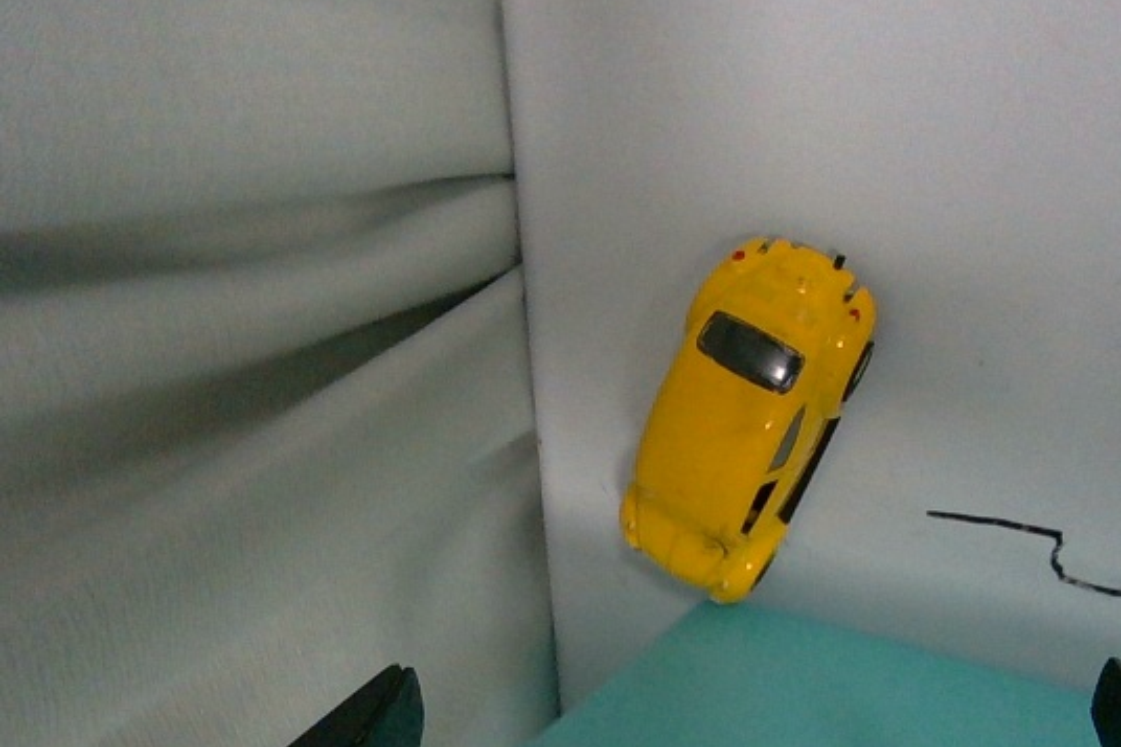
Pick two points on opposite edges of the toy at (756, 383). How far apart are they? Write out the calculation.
Real span ≈ 10.0 cm
Edges: (666, 569), (819, 253)
Span in pixels = √((819 - 666)² + (569 - 253)²) = 351 px
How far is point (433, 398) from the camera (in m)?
0.229
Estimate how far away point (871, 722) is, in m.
0.216
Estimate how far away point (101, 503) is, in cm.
15.2
